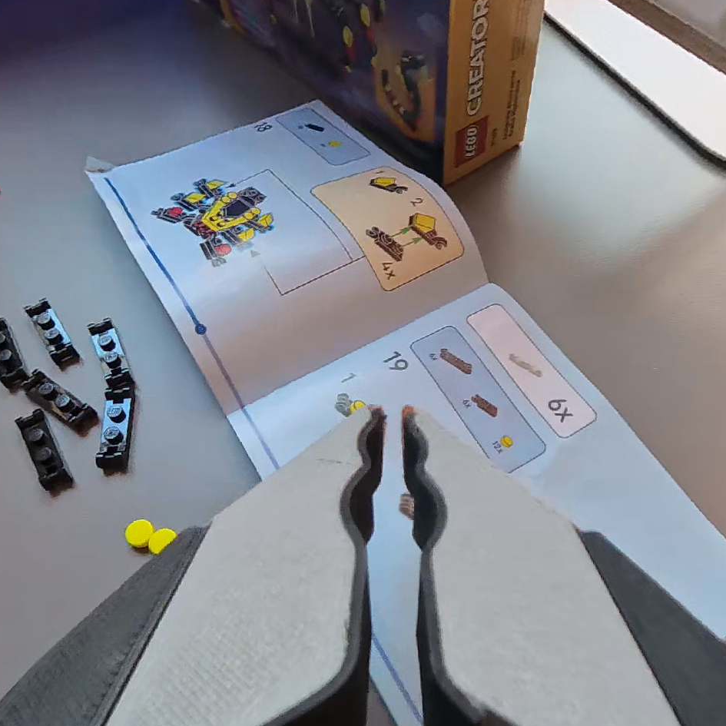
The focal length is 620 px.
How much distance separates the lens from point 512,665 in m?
0.068

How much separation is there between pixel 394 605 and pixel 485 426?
0.204ft

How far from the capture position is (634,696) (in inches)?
2.49

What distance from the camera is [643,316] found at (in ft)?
0.699

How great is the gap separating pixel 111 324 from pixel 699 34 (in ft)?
0.689

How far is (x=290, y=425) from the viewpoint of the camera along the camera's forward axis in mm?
193

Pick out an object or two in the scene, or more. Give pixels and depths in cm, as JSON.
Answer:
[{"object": "booklet", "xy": [296, 293], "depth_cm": 20.9}]

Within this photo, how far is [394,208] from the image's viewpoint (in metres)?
0.226

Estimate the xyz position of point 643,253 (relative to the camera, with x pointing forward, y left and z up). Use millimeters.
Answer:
(231, -103, 37)

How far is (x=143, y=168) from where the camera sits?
0.268 meters

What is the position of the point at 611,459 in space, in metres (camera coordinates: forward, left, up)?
(0.179, -0.075, -0.031)

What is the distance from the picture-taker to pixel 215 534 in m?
0.093

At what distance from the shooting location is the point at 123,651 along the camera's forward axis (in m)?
0.072
